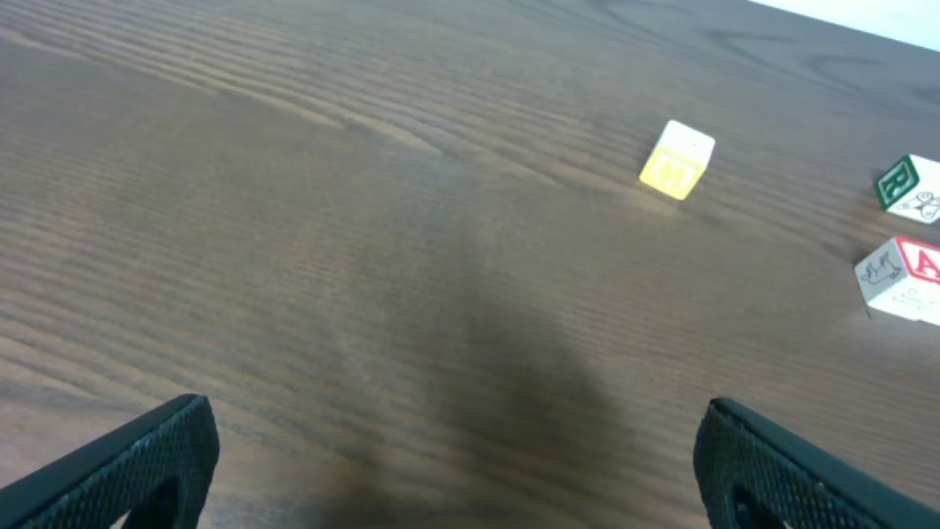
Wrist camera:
Question: how much further does the gripper need to advance to be level with the white turtle block @ (908, 279)
Report lengths in cm. Roughly is fine.
Answer: 17

Question: Tell me if the white turtle block @ (908, 279) is further right than the fingers.
Answer: Yes

